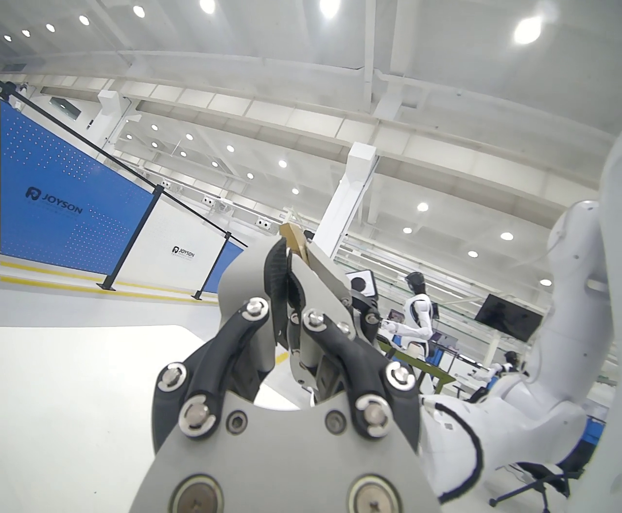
| measured distance the surface at (132, 299) to the surface at (63, 188) | 1.15 metres |
| camera range to the surface at (91, 217) | 1.89 metres |
| viewer distance to the surface at (90, 250) | 1.99 metres |
| the surface at (95, 489) depth estimate | 0.20 metres |
| the surface at (132, 299) range from camera | 2.30 metres |
| distance camera to the surface at (103, 270) | 2.16 metres |
| the surface at (63, 188) vs the surface at (126, 417) nearer | The surface at (126, 417) |
